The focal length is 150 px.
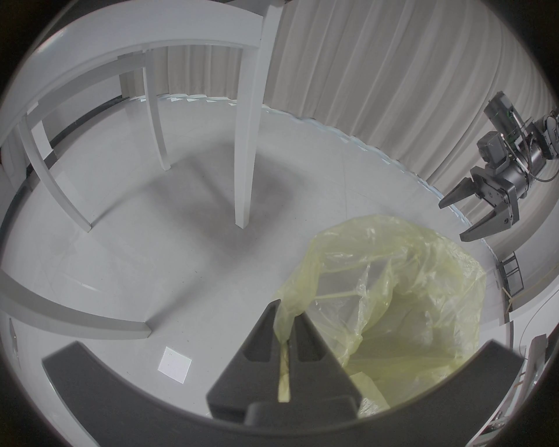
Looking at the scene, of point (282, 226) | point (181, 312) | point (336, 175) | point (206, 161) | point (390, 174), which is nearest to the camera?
point (181, 312)

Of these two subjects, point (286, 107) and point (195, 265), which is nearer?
point (195, 265)

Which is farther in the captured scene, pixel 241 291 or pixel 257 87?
pixel 241 291

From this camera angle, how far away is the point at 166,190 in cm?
39.1

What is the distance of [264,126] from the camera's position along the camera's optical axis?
0.784m

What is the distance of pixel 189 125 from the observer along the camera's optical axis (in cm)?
65.2

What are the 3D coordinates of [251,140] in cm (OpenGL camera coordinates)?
(-4.2, 12.3, -20.2)

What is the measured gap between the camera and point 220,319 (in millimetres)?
255

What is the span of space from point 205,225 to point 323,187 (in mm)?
428

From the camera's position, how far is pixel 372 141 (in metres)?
0.951

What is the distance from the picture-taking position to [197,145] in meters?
0.551

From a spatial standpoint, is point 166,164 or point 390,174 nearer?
point 166,164

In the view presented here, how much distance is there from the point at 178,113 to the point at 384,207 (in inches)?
52.87

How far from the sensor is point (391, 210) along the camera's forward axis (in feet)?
1.955

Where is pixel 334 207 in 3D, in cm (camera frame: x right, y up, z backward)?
(19.0, 6.0, -50.7)

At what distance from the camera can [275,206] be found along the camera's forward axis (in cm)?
44.7

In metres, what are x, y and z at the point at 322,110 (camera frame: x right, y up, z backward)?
(0.308, 0.827, -0.911)

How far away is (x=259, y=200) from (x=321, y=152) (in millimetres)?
497

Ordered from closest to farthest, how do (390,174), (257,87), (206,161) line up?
(257,87) → (206,161) → (390,174)

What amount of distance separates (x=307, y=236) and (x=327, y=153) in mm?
556

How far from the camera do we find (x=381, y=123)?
818mm

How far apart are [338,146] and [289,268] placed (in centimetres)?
85.2

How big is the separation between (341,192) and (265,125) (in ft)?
2.004
